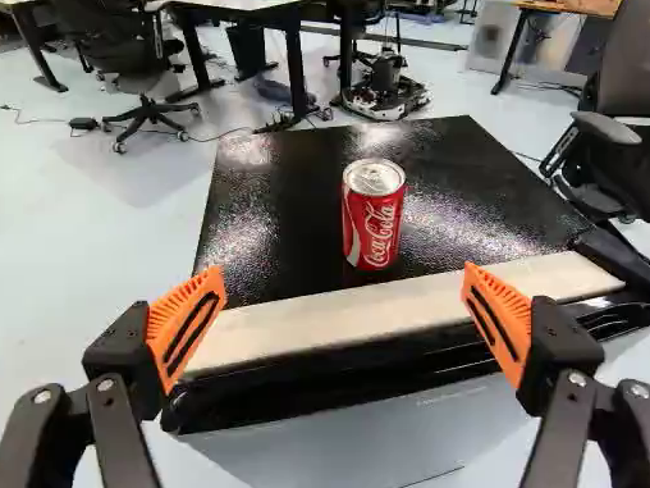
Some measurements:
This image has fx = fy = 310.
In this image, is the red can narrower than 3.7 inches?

yes

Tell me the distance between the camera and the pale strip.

about 11.3 inches

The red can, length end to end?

about 4.4 inches

